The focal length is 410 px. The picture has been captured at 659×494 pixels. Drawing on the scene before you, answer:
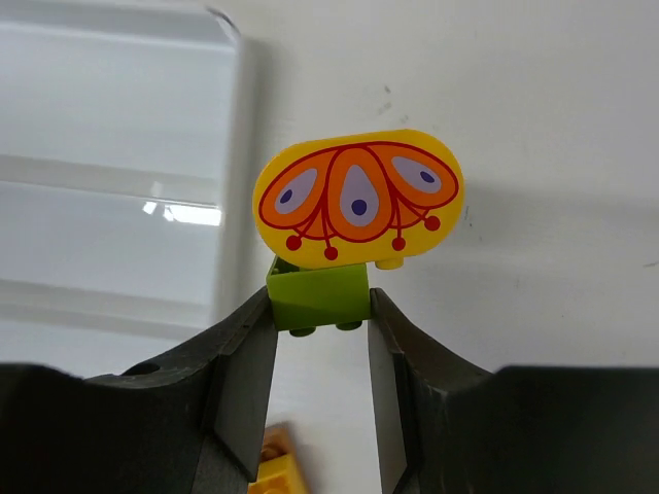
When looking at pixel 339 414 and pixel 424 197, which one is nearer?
pixel 424 197

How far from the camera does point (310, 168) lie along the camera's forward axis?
4.66 inches

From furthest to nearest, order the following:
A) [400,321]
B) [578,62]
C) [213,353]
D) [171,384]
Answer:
1. [578,62]
2. [400,321]
3. [213,353]
4. [171,384]

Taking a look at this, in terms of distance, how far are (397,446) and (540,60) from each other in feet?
0.856

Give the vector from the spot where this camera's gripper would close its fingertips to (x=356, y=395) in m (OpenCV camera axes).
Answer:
(0.018, 0.080, 0.115)

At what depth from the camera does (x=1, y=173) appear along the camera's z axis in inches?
10.14

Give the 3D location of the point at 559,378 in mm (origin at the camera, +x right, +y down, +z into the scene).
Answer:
(18, 11, 33)

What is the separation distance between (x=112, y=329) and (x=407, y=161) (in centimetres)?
23.5

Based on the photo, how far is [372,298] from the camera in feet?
0.426

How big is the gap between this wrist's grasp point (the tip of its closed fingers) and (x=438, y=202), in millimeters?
55

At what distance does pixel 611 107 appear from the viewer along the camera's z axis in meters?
0.251

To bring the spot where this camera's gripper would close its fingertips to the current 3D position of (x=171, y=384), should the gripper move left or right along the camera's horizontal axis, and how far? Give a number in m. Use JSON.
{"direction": "left", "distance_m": 0.020}

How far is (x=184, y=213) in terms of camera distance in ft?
0.842

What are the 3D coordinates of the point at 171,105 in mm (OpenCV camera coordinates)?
(-105, -87, 253)

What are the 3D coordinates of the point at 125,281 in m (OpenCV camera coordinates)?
(-0.138, 0.024, 0.260)

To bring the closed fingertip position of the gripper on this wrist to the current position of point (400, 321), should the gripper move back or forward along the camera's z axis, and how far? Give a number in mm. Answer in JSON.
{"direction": "back", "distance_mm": 43}

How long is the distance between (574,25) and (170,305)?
1.016 ft

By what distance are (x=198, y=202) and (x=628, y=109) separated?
27.7 cm

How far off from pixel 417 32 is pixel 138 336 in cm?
26.3

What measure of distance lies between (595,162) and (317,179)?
0.714ft

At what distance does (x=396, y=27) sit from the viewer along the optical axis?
0.250 m

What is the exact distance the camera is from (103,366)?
26.4 cm

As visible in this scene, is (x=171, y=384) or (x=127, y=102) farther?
(x=127, y=102)

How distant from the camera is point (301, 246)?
123mm

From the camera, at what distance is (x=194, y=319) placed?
0.260 meters

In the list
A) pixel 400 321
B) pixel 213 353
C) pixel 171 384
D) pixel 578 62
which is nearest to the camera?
pixel 171 384

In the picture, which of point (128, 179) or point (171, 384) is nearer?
point (171, 384)
